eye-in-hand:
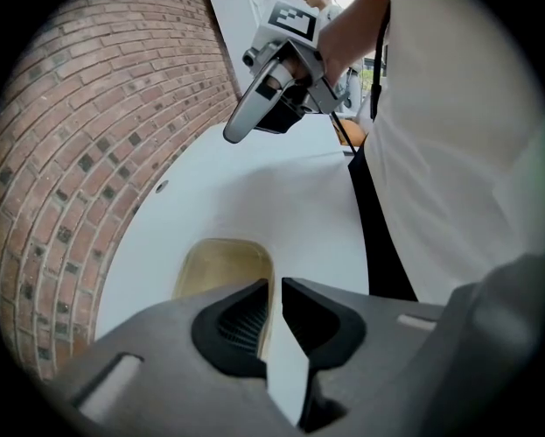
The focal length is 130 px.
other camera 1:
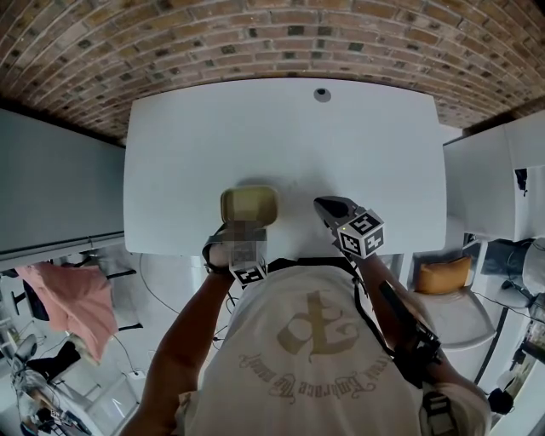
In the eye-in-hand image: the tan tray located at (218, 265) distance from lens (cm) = 17.3
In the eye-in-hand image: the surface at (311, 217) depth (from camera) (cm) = 19.4
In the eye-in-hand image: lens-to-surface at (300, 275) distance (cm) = 15.3
